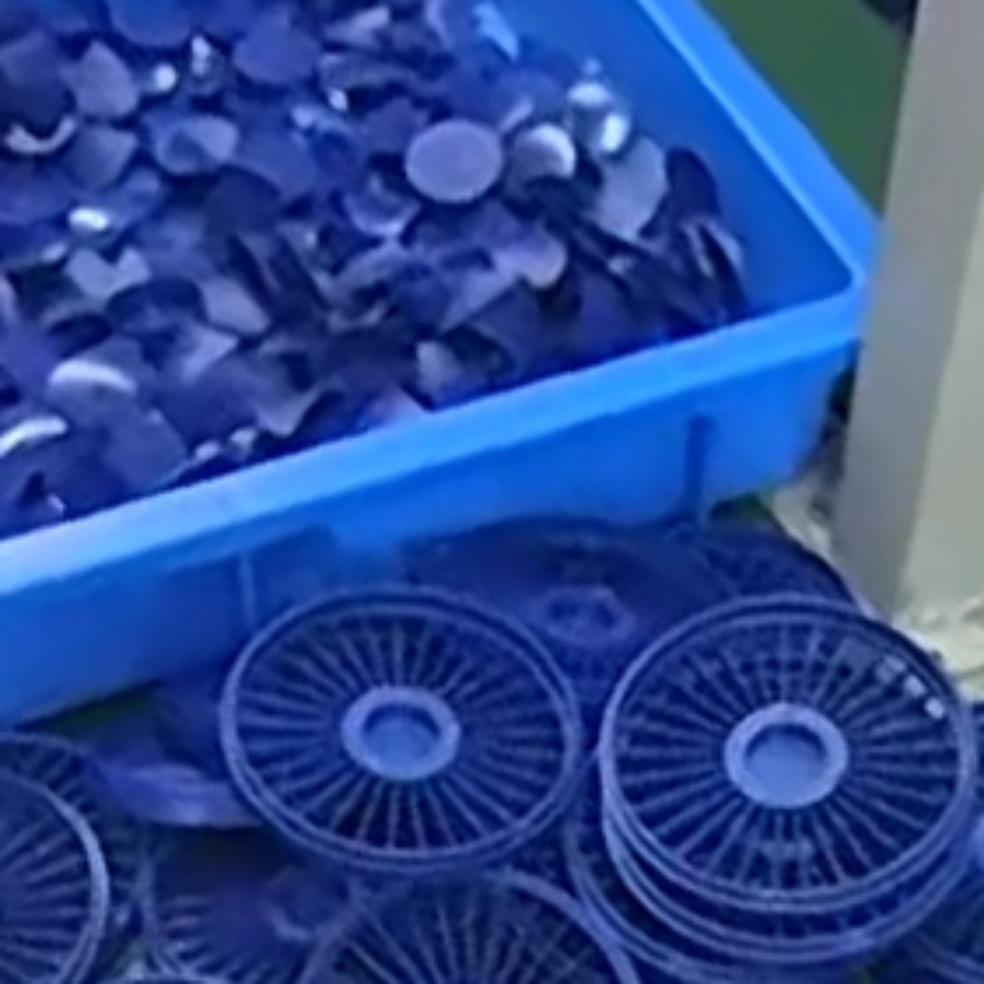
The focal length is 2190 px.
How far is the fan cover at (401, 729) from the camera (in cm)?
54.2
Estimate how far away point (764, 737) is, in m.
0.520
